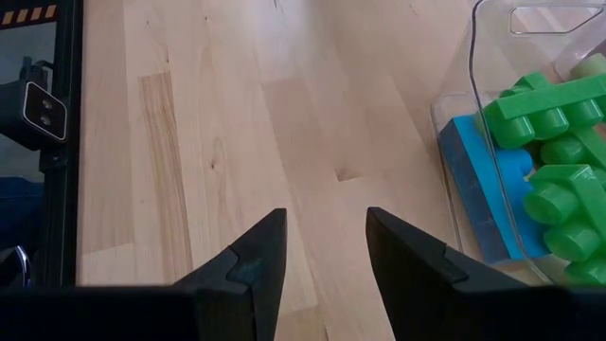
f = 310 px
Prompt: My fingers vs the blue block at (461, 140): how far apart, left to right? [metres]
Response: The horizontal offset in the image from the tool tip to the blue block at (461, 140) is 0.129 metres right.

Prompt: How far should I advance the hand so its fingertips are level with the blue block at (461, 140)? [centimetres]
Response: The fingertips would draw level with the blue block at (461, 140) after a forward move of 16.6 centimetres.

